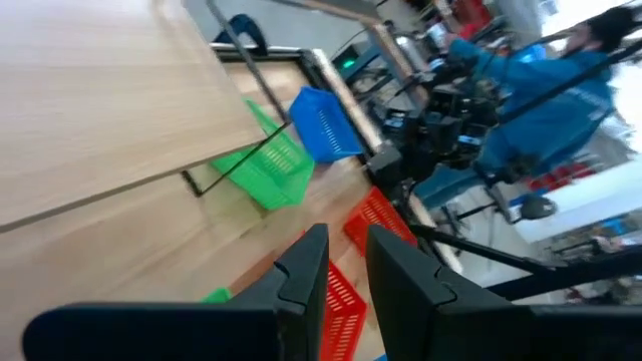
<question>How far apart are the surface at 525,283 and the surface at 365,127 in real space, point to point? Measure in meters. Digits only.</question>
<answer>0.54</answer>
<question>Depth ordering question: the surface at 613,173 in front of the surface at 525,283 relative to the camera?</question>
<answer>No</answer>
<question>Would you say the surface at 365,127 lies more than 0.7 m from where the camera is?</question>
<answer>Yes</answer>
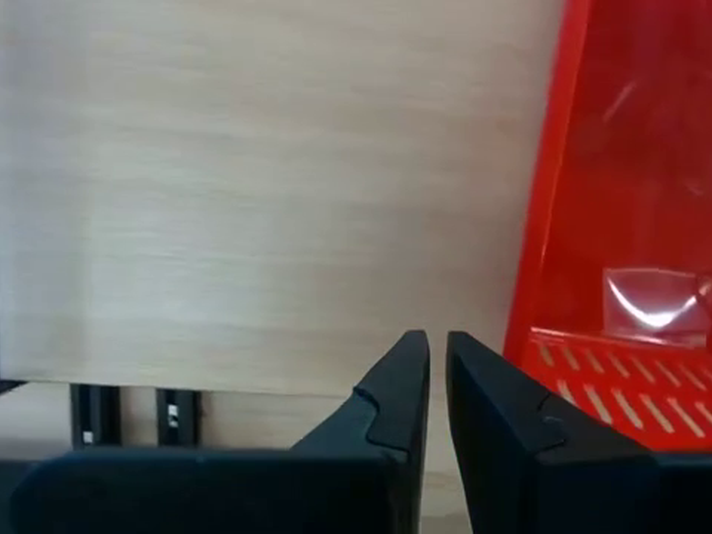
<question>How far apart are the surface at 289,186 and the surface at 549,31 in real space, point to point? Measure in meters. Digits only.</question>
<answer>0.09</answer>
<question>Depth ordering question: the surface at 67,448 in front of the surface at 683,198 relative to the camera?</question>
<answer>No</answer>
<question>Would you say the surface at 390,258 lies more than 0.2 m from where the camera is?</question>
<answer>No</answer>
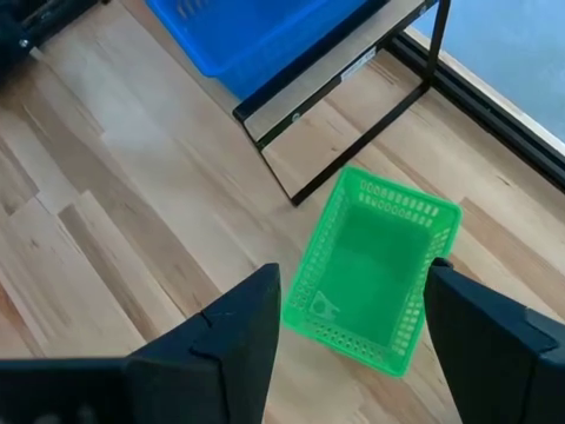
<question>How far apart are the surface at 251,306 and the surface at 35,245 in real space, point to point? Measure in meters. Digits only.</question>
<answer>0.46</answer>
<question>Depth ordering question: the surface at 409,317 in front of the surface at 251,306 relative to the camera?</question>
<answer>No</answer>
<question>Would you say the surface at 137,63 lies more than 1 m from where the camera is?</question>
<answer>No</answer>
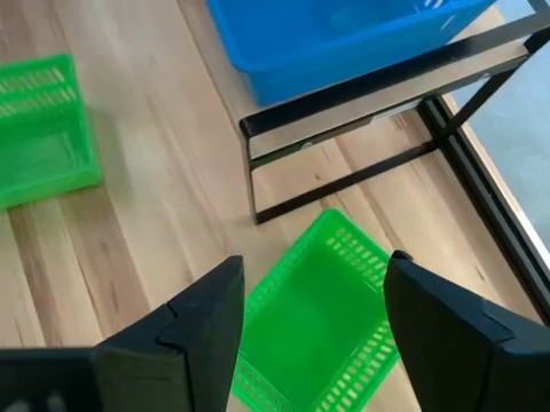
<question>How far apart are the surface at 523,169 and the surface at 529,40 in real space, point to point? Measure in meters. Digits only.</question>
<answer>1.35</answer>
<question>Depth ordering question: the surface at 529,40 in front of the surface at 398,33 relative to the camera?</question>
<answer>No</answer>
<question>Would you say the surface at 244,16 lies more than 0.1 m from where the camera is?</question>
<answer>Yes</answer>
